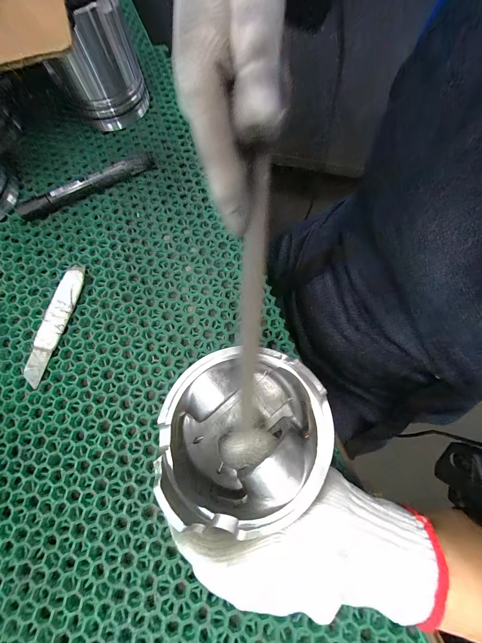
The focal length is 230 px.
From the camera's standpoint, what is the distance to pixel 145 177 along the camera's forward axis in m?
0.260

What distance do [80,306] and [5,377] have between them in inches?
3.36

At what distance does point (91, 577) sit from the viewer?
16.4 cm

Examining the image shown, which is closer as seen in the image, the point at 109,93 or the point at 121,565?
the point at 121,565

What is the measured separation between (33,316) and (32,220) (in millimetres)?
106

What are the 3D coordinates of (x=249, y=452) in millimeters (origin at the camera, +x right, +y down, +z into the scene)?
(5, 80, 141)

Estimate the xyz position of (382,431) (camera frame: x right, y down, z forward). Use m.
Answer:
(0.199, 0.154, 0.324)

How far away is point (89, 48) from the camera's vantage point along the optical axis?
0.216m

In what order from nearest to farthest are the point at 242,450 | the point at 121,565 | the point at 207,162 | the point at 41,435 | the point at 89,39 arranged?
the point at 207,162 < the point at 242,450 < the point at 121,565 < the point at 41,435 < the point at 89,39

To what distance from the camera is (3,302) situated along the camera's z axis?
0.220m

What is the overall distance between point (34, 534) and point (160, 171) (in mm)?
348

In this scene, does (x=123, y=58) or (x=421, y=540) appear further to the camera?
(x=123, y=58)

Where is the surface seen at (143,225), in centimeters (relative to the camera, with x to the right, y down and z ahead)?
(-10.3, -10.2, 24.5)

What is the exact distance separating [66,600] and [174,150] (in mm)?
413

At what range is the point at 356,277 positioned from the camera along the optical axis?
0.840ft

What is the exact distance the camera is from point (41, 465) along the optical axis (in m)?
0.184

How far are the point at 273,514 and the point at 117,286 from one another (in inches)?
8.63

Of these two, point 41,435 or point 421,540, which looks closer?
point 421,540

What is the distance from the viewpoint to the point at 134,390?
0.201 meters

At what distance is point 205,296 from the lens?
224mm

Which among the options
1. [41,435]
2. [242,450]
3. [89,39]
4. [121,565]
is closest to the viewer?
[242,450]

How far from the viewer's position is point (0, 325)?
21.4 centimetres

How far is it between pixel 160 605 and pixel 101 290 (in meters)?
0.249
